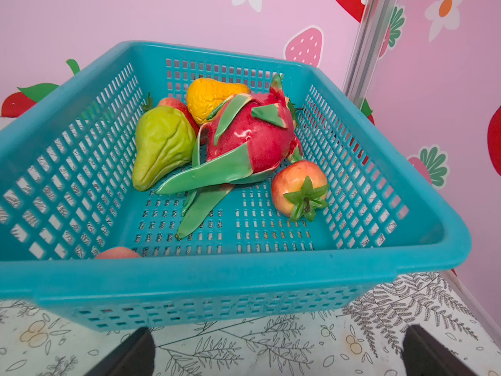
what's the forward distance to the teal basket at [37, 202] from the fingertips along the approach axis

3.1in

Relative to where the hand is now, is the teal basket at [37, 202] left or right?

Left

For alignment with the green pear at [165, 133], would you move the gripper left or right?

Left

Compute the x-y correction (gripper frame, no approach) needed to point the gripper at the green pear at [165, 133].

Left 4.6in and up 0.8in

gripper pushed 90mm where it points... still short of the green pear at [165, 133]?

Yes

